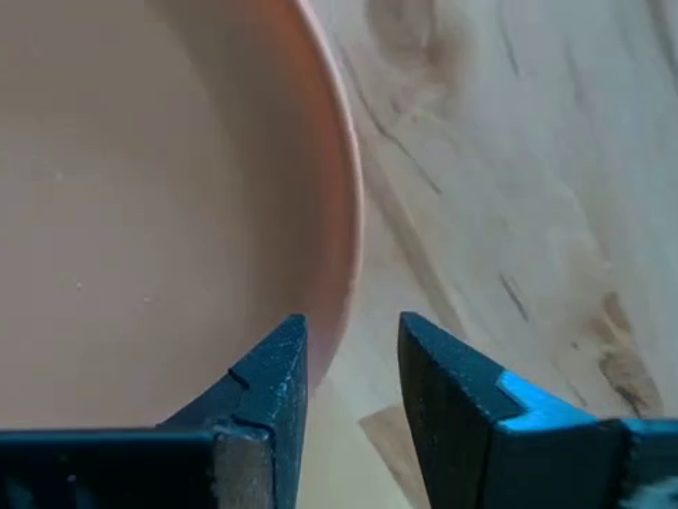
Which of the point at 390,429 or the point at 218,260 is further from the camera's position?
the point at 390,429

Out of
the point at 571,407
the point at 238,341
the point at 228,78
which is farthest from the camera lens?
the point at 238,341

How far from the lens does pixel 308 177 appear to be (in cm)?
12.2

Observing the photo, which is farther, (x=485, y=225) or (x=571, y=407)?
(x=485, y=225)

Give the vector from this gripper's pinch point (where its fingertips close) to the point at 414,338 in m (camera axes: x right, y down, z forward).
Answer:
(0.011, -0.003, -0.020)

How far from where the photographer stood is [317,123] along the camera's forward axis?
0.117m

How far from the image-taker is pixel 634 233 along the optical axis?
0.137m

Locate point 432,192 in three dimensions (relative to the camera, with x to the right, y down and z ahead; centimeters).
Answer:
(2.6, -1.7, 13.2)

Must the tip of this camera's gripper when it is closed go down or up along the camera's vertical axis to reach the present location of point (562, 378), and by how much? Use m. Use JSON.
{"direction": "down", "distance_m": 0.021}

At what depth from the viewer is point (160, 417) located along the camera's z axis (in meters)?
0.147

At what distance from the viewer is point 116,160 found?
0.409ft

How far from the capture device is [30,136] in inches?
4.81

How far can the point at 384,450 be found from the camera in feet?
0.512

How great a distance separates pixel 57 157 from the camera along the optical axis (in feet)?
0.407

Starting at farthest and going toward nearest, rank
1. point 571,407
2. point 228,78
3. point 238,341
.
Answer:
1. point 238,341
2. point 228,78
3. point 571,407

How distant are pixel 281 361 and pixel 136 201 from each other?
0.077 meters

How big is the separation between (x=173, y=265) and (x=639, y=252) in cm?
13.7

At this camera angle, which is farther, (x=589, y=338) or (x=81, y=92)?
(x=589, y=338)

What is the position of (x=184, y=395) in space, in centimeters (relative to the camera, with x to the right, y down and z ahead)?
(-5.0, 4.6, 14.5)

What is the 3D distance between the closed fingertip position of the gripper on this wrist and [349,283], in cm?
2.1

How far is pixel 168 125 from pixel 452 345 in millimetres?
92

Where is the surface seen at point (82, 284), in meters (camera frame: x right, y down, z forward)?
(-0.079, 0.009, 0.135)

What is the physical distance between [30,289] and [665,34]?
0.192m

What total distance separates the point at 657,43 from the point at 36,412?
21.4 centimetres

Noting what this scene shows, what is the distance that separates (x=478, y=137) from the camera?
0.419 feet

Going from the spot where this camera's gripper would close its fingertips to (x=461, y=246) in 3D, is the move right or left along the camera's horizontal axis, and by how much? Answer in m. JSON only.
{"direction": "right", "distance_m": 0.032}
